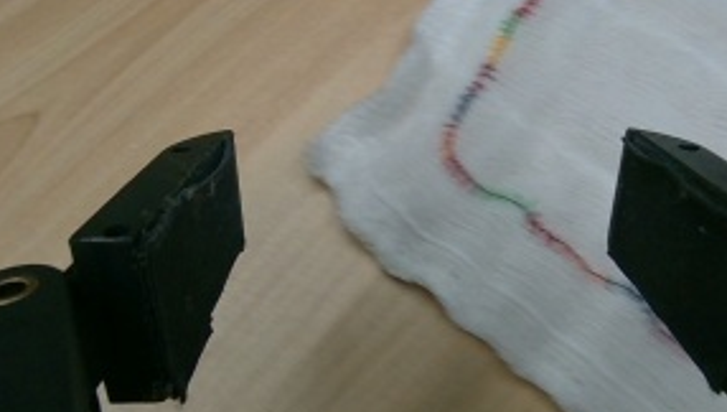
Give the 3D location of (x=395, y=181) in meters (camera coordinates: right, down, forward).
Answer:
(0.009, -0.006, 0.145)

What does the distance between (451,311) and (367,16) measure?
9.4 centimetres

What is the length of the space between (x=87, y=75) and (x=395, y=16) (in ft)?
0.32

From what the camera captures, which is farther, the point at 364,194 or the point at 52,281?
the point at 364,194

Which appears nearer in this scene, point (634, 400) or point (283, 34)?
point (634, 400)

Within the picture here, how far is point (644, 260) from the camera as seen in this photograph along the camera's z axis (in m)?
0.09

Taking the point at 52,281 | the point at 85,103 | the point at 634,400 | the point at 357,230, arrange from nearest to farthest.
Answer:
the point at 52,281 → the point at 634,400 → the point at 357,230 → the point at 85,103

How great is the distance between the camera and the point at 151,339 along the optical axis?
0.244 feet

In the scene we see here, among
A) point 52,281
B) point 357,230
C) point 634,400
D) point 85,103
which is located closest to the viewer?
point 52,281

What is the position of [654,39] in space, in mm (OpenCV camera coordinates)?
(86, -49, 156)

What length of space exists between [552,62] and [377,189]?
0.212ft

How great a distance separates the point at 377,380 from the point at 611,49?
0.374ft

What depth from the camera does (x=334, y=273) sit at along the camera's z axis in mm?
136

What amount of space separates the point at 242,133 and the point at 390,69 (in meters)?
0.05

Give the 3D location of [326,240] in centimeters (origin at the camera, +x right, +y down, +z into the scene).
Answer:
(-0.9, 0.9, 14.0)

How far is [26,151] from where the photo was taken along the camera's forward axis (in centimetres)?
16.0

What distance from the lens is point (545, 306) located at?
0.13 metres

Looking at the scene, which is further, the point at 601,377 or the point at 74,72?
the point at 74,72

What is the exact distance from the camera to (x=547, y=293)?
12.9 cm

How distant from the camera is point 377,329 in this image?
130 millimetres

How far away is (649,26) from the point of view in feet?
0.52

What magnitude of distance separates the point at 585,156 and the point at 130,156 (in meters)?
0.12

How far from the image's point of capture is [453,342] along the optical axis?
0.417 ft
